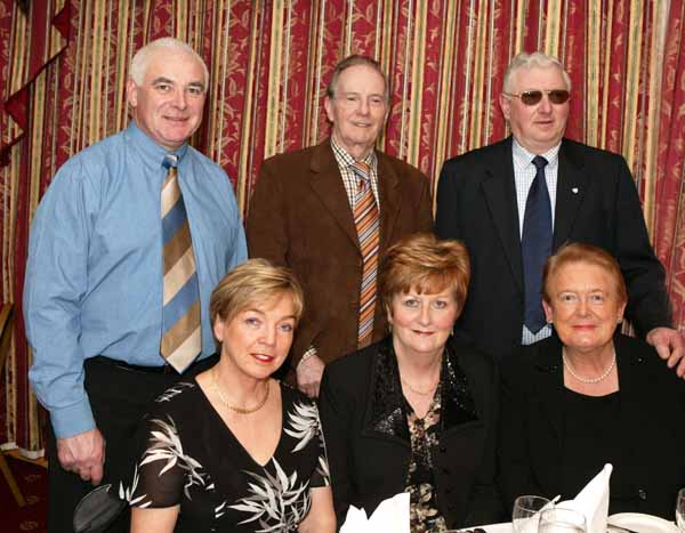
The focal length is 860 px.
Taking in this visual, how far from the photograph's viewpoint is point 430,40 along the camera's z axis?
11.5 feet

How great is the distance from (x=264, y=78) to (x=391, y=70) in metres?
0.61

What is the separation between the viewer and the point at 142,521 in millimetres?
1916

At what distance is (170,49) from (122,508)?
4.73 ft

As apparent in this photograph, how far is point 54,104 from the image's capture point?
4461 mm

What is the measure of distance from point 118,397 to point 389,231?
1.09 metres

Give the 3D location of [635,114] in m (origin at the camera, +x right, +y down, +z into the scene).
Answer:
(1.11, -0.58, 3.25)

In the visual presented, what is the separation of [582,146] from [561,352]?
0.87 meters

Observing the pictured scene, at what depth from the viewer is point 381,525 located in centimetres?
168

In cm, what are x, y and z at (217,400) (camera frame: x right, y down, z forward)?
(-31, 33, 210)

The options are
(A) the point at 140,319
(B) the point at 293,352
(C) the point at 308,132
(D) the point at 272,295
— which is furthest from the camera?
(C) the point at 308,132

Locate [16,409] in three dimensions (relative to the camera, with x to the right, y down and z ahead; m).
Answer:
(-1.78, 0.78, 4.69)

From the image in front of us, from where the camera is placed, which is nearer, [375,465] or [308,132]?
[375,465]

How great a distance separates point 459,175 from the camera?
119 inches

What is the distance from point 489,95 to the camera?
346cm

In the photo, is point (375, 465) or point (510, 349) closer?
point (375, 465)

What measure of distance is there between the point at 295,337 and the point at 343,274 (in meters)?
0.28

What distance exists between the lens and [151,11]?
13.5ft

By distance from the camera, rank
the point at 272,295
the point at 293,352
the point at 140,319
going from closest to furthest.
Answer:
the point at 272,295 < the point at 140,319 < the point at 293,352

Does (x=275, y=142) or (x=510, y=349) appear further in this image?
(x=275, y=142)

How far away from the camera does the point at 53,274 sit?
8.05ft

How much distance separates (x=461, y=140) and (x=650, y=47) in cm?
79

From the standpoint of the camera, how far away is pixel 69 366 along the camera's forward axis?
7.99 ft
